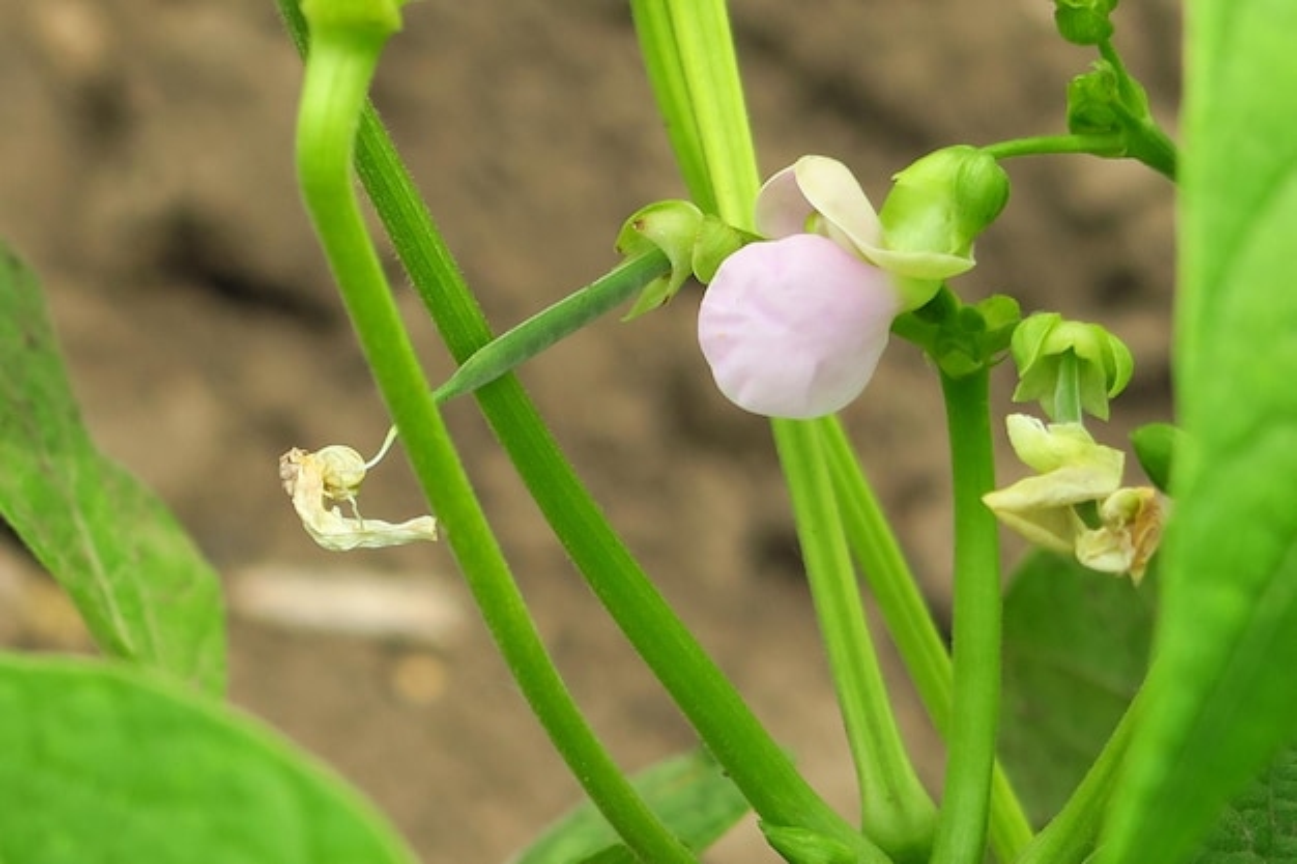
Q1. What's the depth of the surface at (1289, 713) in this frame? Measure in centimeters.
A1. Somewhere near 14.5 cm.

Q2. depth check: the dried flower at (1074, 492) vs the thin green stem at (910, 620), which is farther
A2. The thin green stem sits farther back.

Q3. How far is the green stem at (854, 653) from me, looking through this camera? Measure in centimeters.
A3. It's roughly 20.8 cm from the lens.

Q4. How much farther from the camera is the surface at (1026, 328) than the surface at (1289, 359)? Measure in centimeters.
A4. 5.0 cm.

Q5. depth of the surface at (1128, 543)
Measure in centimeters.
A5. Close to 18.7 cm.

Q6. How much is the distance from the dried flower at (1074, 492) to the green stem at (854, 653)? Measure in centimeters.
A6. ~2.8 cm

